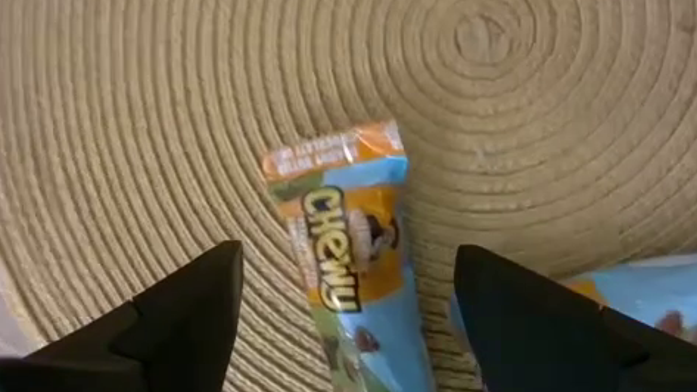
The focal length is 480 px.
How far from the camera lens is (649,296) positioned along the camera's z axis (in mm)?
127

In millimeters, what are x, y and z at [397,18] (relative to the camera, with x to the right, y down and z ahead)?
(15, -57, 152)

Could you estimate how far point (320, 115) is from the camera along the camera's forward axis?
157mm

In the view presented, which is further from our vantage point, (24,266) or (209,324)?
(24,266)

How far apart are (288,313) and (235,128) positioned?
6.6cm

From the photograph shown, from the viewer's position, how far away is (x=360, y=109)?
155 millimetres

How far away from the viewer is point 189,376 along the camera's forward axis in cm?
7.0

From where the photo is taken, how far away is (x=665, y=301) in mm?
125

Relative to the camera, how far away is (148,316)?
6.8 centimetres

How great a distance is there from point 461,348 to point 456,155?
61 mm

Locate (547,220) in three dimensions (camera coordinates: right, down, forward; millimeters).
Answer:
(60, 7, 149)

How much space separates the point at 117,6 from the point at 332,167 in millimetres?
104

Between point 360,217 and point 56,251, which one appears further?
point 56,251

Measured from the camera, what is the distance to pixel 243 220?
164mm

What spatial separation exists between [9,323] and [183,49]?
0.422 ft

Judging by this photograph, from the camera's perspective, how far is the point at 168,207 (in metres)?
0.167

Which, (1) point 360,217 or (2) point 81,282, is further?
(2) point 81,282

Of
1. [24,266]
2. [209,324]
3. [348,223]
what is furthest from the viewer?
[24,266]

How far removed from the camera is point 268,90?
159 millimetres

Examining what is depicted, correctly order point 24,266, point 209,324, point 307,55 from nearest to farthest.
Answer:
point 209,324
point 307,55
point 24,266

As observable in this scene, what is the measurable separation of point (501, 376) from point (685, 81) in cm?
10.9

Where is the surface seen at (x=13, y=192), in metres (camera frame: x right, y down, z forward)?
(-0.130, -0.001, 0.175)

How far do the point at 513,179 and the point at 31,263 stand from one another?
0.178m
